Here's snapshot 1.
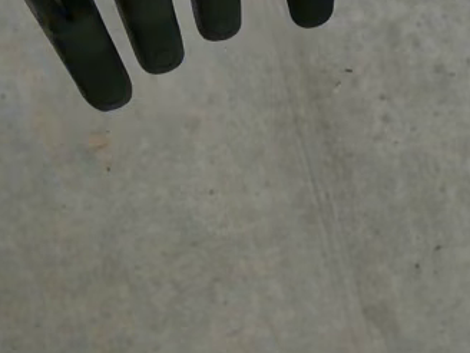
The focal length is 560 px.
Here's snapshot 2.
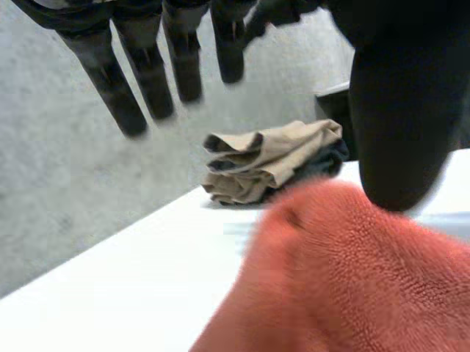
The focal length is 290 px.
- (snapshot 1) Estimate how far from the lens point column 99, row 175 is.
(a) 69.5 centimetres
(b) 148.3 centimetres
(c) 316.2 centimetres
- (a)
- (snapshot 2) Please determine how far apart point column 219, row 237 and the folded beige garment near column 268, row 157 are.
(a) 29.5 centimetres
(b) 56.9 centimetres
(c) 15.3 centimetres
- (c)
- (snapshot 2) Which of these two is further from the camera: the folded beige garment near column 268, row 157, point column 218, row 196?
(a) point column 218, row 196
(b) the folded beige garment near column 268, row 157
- (a)
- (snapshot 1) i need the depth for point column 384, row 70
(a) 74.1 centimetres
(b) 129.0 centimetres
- (a)
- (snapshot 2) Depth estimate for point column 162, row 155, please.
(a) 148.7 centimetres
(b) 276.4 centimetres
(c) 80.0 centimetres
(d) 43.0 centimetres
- (c)
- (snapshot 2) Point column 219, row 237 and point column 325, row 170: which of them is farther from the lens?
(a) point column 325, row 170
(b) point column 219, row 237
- (a)
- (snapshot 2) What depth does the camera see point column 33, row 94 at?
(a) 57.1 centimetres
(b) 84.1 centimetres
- (a)
